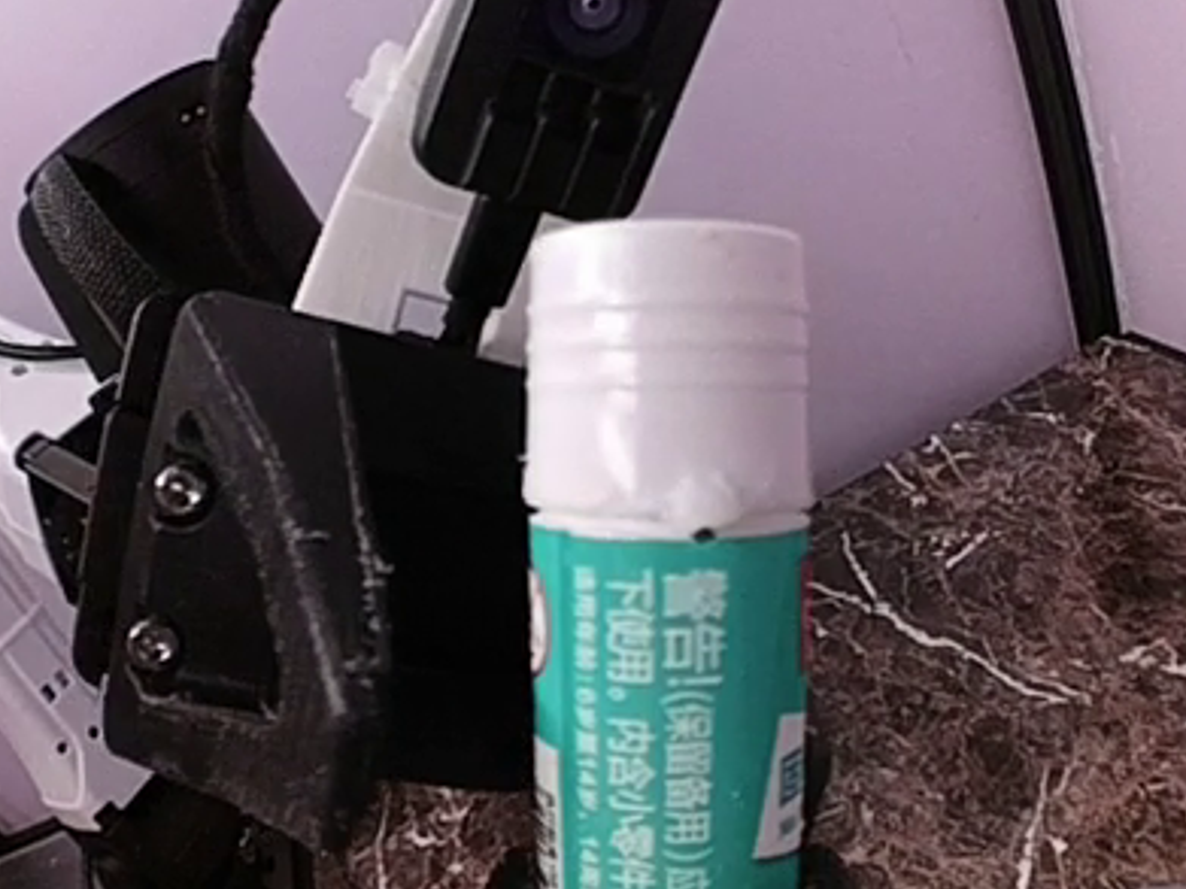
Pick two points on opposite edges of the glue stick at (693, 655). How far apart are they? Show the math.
Real size: about 2.1 cm
Edges: (532, 655), (802, 655)
Size in the image = 802 - 532 = 270 px
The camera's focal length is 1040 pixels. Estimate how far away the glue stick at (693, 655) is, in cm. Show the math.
Distance = focal length * real size / size in the image = 1040 * 2.1 / 270 = 8.1 cm
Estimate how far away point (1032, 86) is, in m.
0.769
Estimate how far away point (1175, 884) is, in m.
0.375
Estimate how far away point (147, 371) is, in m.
0.144
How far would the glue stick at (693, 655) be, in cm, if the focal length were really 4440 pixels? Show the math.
Distance = focal length * real size / size in the image = 4440 * 2.1 / 270 = 34.5 cm
